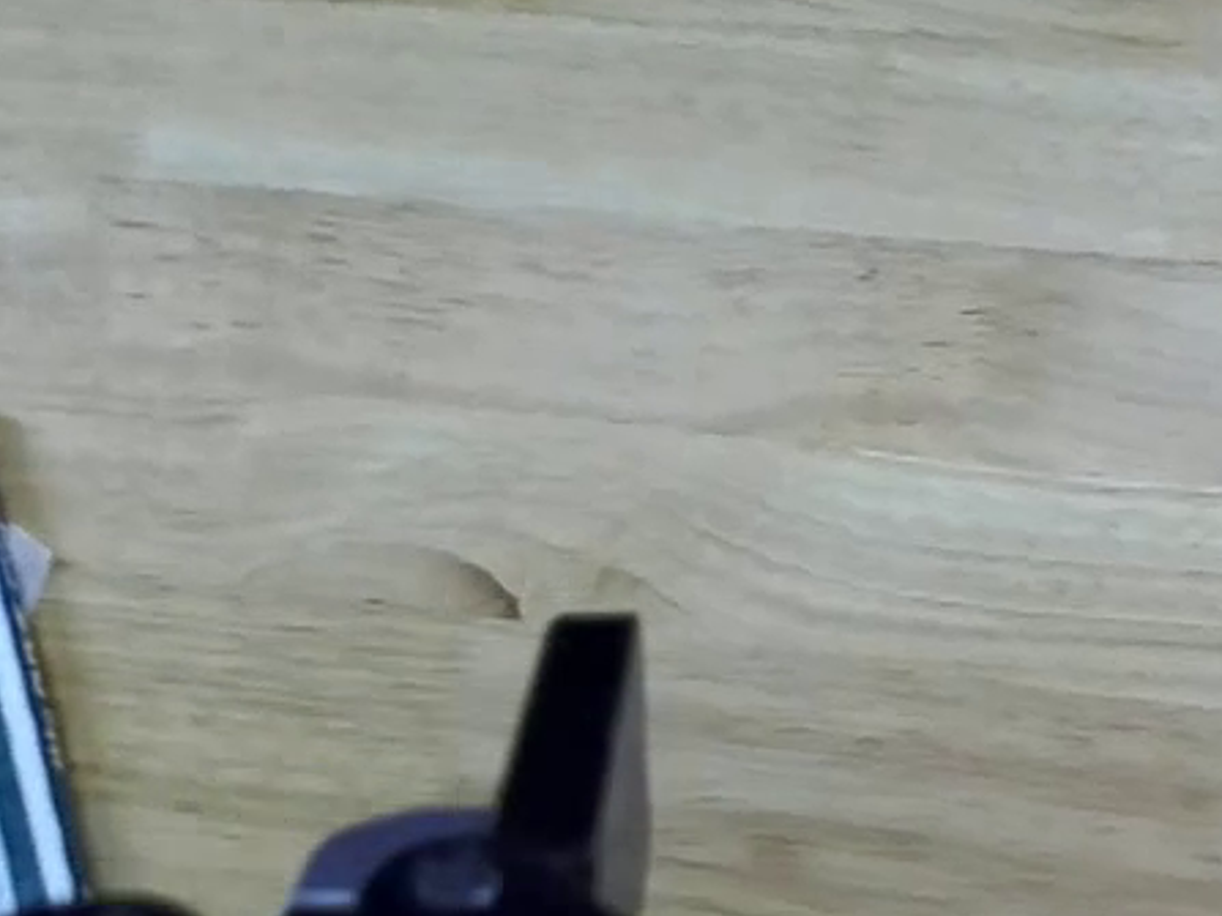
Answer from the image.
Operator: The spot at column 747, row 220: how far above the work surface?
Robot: 0.0cm
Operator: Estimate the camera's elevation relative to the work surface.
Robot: 46.4cm
